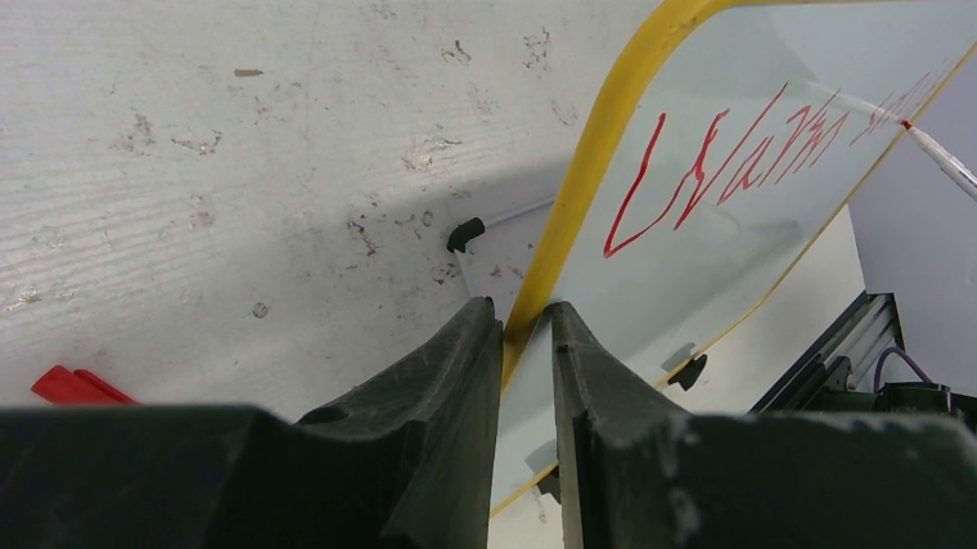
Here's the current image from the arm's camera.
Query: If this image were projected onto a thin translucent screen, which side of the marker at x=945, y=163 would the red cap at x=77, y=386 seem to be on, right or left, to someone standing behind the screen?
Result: right
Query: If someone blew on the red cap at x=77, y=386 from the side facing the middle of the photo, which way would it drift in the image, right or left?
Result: left
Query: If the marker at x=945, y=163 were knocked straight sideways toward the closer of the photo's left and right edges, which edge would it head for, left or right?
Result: right
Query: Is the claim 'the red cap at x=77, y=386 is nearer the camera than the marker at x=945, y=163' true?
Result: yes
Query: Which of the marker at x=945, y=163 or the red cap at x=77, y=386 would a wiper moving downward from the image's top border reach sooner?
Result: the marker
